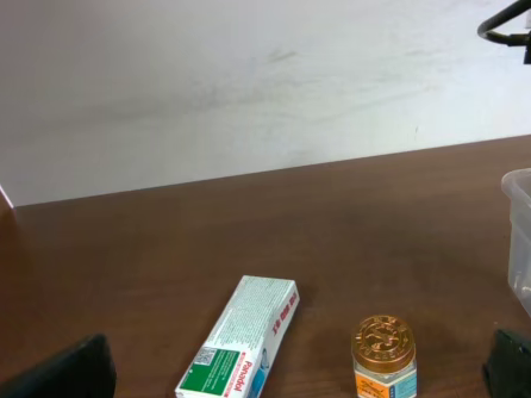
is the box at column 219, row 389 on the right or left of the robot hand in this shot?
Left.
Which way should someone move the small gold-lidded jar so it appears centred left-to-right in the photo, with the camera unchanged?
Left.
